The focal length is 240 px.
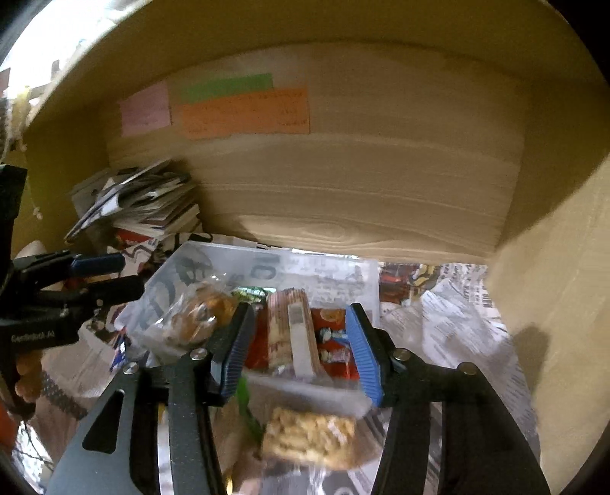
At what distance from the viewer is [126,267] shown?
0.30 meters

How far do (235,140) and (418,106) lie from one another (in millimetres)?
258

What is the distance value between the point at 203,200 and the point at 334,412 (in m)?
0.38

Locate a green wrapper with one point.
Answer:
(250,293)

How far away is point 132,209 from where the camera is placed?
291 millimetres

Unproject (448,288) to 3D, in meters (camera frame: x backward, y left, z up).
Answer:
(-0.314, -0.235, -0.058)

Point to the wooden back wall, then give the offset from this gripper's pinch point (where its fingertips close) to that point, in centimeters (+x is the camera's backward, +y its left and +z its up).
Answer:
[362,182], offset (-17.5, -8.6, 13.1)

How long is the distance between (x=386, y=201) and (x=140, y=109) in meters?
0.46

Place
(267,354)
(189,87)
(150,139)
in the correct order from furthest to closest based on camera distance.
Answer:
1. (150,139)
2. (189,87)
3. (267,354)

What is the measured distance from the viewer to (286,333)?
20.9 cm

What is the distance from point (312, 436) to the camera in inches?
5.49

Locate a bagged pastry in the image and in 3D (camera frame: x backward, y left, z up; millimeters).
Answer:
(201, 312), at (-206, 93, -58)

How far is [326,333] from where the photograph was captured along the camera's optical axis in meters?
0.22

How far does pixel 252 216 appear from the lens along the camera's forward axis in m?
0.38

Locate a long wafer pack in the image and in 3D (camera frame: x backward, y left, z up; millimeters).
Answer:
(295,331), at (-211, 3, -74)

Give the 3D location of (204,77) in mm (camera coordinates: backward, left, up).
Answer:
(-257, 141, 259)

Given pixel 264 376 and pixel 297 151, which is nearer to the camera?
pixel 264 376

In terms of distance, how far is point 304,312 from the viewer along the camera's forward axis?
23.1 cm

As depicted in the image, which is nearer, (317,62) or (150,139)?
(317,62)

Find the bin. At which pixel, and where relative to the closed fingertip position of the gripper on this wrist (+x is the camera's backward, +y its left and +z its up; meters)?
(324, 266), offset (-0.242, -0.039, 0.013)

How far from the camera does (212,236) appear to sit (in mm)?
363

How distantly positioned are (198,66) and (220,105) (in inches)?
3.20

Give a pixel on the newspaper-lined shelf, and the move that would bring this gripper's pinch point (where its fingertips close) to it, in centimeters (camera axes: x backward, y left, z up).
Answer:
(450, 312), offset (-14.7, -21.4, -4.9)
